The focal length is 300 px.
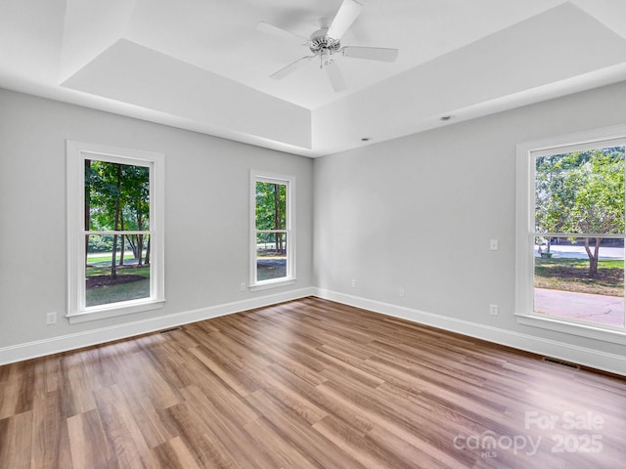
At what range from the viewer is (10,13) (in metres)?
1.90

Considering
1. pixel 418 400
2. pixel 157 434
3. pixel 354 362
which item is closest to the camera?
pixel 157 434

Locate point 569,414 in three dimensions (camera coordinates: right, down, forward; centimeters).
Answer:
(177, 125, 205)

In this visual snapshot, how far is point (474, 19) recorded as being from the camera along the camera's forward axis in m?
2.59

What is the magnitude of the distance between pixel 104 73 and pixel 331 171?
11.0 feet

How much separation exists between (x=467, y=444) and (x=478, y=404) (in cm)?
49

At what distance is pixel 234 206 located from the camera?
450 cm

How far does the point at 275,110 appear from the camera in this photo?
14.1 feet

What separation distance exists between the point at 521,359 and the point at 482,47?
3082 millimetres

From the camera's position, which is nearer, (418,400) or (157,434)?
(157,434)

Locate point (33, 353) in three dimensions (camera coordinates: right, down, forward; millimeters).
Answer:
(-2766, 1177, 2947)

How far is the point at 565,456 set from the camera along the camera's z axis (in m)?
1.68

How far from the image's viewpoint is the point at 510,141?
10.6 feet

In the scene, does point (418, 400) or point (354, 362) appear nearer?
point (418, 400)

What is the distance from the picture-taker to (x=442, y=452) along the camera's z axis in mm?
1707

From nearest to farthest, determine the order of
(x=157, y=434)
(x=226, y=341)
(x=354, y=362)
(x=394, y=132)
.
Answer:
(x=157, y=434)
(x=354, y=362)
(x=226, y=341)
(x=394, y=132)

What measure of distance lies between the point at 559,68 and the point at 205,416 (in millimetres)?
3958

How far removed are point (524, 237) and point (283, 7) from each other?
322cm

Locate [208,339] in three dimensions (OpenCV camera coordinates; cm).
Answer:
(-120, 121, 344)

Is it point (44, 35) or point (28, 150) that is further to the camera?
point (28, 150)

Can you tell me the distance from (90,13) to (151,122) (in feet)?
5.45

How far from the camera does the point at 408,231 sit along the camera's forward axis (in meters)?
4.18

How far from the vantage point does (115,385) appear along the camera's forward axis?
7.98ft
